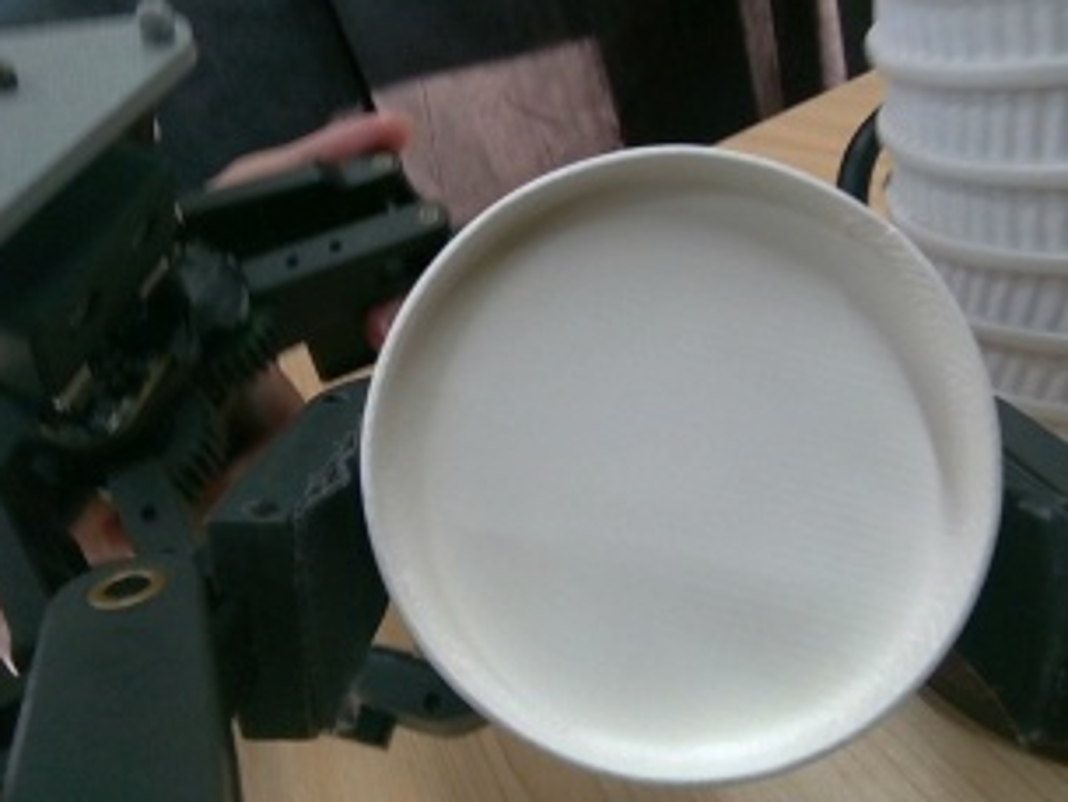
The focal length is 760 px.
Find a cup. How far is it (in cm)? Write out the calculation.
Location: (684, 471)
Edges: (362, 465), (999, 465)
Apparent span = 999 − 362 = 637 px
Physical span ≈ 6.0 cm
Depth = focal length × physical span ÷ apparent span = 760 × 6.0 ÷ 637 = 7.2 cm
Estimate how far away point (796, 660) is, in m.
0.070
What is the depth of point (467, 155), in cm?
124.9
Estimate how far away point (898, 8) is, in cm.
12.3
